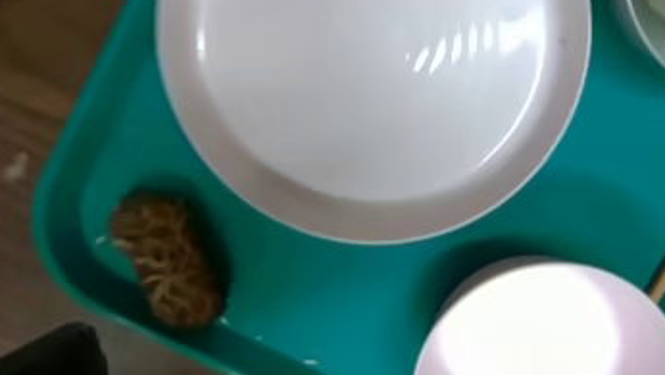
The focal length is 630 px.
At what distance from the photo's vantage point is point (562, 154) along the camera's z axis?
294 mm

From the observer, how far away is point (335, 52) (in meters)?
0.28

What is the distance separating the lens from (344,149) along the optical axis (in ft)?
0.96

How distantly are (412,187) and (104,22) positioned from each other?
160mm

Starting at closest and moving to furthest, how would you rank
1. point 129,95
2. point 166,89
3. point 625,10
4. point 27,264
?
point 625,10 → point 166,89 → point 129,95 → point 27,264

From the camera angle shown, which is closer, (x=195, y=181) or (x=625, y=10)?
(x=625, y=10)

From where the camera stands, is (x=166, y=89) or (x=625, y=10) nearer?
(x=625, y=10)

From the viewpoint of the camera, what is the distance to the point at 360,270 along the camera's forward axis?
1.019ft

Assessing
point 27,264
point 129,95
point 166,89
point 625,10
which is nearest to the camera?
point 625,10

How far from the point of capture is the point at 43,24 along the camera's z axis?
29.3cm

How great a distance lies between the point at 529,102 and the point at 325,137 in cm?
9.7

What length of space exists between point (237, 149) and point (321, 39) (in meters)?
0.06

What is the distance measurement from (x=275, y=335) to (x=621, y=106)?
0.20 meters

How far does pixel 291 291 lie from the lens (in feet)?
1.03

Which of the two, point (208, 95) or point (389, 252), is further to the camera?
point (389, 252)

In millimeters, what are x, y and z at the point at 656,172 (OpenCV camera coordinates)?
(160, -7, 293)

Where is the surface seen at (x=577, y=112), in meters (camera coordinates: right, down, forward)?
(0.118, -0.036, 0.289)

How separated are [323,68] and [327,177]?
51 millimetres

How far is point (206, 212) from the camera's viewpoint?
0.31 m

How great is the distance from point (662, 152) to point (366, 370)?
0.601ft

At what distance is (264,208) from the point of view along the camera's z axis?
0.28 m

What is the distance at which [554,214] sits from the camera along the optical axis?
300mm

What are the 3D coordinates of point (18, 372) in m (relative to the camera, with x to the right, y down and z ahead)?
(-0.038, 0.022, 0.083)
